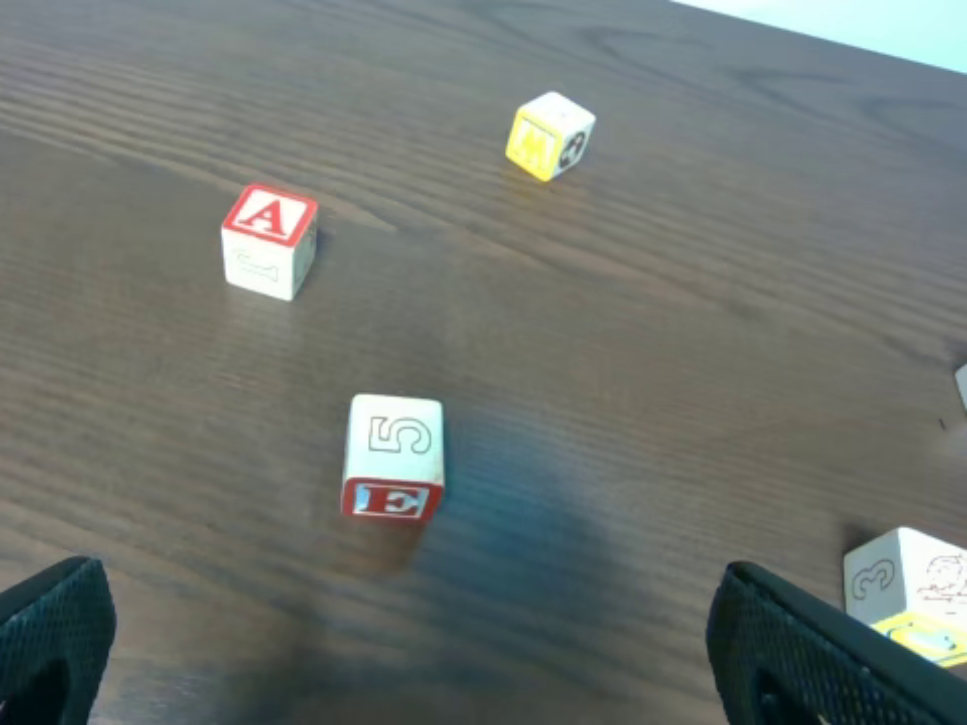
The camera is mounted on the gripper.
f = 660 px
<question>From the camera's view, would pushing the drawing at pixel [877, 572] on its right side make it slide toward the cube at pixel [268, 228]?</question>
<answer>yes</answer>
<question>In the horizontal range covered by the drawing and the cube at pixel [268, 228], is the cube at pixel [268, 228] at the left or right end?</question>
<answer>left</answer>
